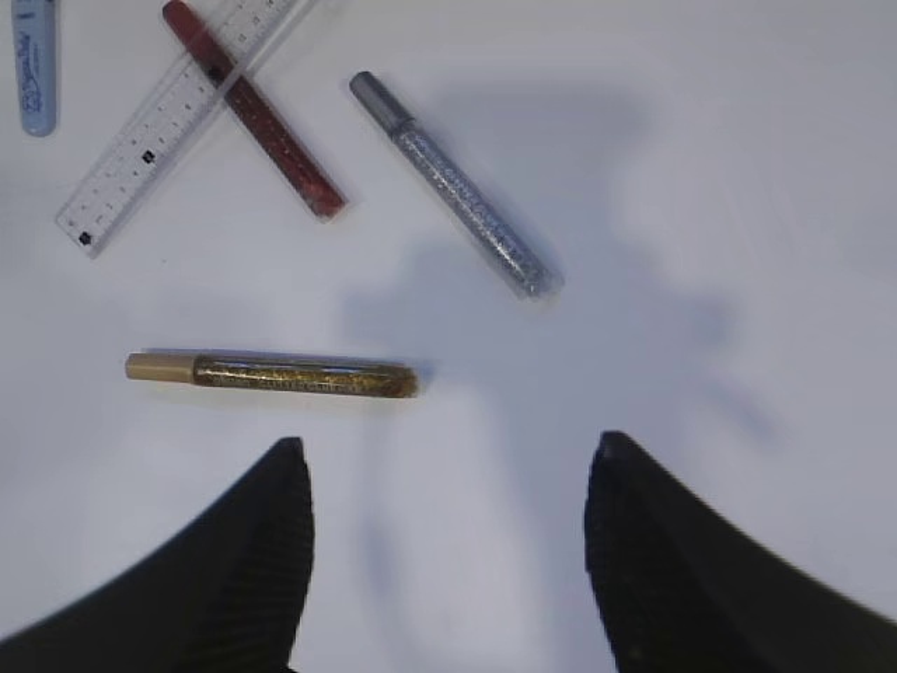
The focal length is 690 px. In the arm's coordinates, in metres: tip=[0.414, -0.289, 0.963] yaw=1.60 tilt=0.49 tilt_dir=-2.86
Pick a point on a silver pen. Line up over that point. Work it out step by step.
Silver pen: pixel (530, 279)
Spot straight below the gripper: (492, 388)
Offset right in the picture: about 0.016 m
Offset up in the picture: about 0.047 m
Picture right, in the arm's axes = (cos(yaw), sin(yaw)) = (cos(1.60), sin(1.60)) = (-0.029, 1.000)
Picture up, in the arm's axes = (-sin(yaw), cos(yaw)) = (-1.000, -0.029)
Move = offset right * picture right + offset up * picture up = 0.016 * (-0.029, 1.000) + 0.047 * (-1.000, -0.029) = (-0.047, 0.015) m
New position = tip + move = (0.414, -0.289) + (-0.047, 0.015) = (0.367, -0.274) m
Distance to move = sqrt((-0.047)^2 + 0.015^2) = 0.049 m
Already lined up (within 0.02 m)? 0.049 >= 0.02, so no
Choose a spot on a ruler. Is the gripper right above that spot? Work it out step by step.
Ruler: pixel (145, 150)
Spot straight below the gripper: (492, 388)
Offset right in the picture: about -0.162 m
Offset up in the picture: about 0.110 m
Picture right, in the arm's axes = (cos(yaw), sin(yaw)) = (cos(1.60), sin(1.60)) = (-0.029, 1.000)
Picture up, in the arm's axes = (-sin(yaw), cos(yaw)) = (-1.000, -0.029)
Move = offset right * picture right + offset up * picture up = -0.162 * (-0.029, 1.000) + 0.110 * (-1.000, -0.029) = (-0.105, -0.165) m
New position = tip + move = (0.414, -0.289) + (-0.105, -0.165) = (0.309, -0.454) m
Distance to move = sqrt((-0.105)^2 + (-0.165)^2) = 0.196 m
Lined up (within 0.02 m)? 0.196 >= 0.02, so no
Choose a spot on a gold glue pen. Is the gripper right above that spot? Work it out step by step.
Gold glue pen: pixel (297, 375)
Spot straight below the gripper: (492, 388)
Offset right in the picture: about -0.084 m
Offset up in the picture: about 0.006 m
Picture right, in the arm's axes = (cos(yaw), sin(yaw)) = (cos(1.60), sin(1.60)) = (-0.029, 1.000)
Picture up, in the arm's axes = (-sin(yaw), cos(yaw)) = (-1.000, -0.029)
Move = offset right * picture right + offset up * picture up = -0.084 * (-0.029, 1.000) + 0.006 * (-1.000, -0.029) = (-0.004, -0.084) m
New position = tip + move = (0.414, -0.289) + (-0.004, -0.084) = (0.410, -0.373) m
Distance to move = sqrt((-0.004)^2 + (-0.084)^2) = 0.084 m
Lined up (within 0.02 m)? 0.084 >= 0.02, so no
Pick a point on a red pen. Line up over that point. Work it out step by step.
Red pen: pixel (254, 111)
Spot straight below the gripper: (492, 388)
Offset right in the picture: about -0.107 m
Offset up in the picture: about 0.125 m
Picture right, in the arm's axes = (cos(yaw), sin(yaw)) = (cos(1.60), sin(1.60)) = (-0.029, 1.000)
Picture up, in the arm's axes = (-sin(yaw), cos(yaw)) = (-1.000, -0.029)
Move = offset right * picture right + offset up * picture up = -0.107 * (-0.029, 1.000) + 0.125 * (-1.000, -0.029) = (-0.122, -0.111) m
New position = tip + move = (0.414, -0.289) + (-0.122, -0.111) = (0.292, -0.400) m
Distance to move = sqrt((-0.122)^2 + (-0.111)^2) = 0.165 m
Already lined up (within 0.02 m)? 0.165 >= 0.02, so no
